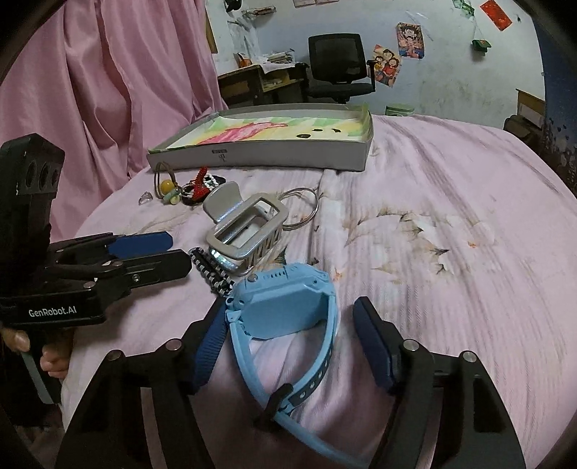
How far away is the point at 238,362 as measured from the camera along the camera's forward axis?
81mm

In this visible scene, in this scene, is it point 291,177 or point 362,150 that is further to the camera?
point 291,177

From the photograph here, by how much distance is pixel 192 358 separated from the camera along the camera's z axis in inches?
2.63

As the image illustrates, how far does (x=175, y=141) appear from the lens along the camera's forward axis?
1.178ft

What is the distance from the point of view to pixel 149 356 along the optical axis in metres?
0.064

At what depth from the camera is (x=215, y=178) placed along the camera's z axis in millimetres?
236

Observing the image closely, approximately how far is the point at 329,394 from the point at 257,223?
0.452ft

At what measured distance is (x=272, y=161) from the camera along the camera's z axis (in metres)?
0.251

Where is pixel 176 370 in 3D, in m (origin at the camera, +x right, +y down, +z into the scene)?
(-0.040, 0.044, 0.060)

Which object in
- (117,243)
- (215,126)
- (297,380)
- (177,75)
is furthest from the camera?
(177,75)

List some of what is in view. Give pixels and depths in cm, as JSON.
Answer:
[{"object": "pink floral bedsheet", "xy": [450, 252], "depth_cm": 12.7}, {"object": "shallow white cardboard tray", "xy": [260, 152], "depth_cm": 24.5}]

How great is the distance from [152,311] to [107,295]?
1.61 inches

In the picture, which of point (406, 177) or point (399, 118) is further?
point (399, 118)

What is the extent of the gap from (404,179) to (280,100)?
84.72 inches

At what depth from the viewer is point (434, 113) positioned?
4.971ft

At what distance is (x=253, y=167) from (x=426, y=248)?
21.4 centimetres

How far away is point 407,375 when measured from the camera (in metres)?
0.058

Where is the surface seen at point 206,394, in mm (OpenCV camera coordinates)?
(-40, 73, 84)
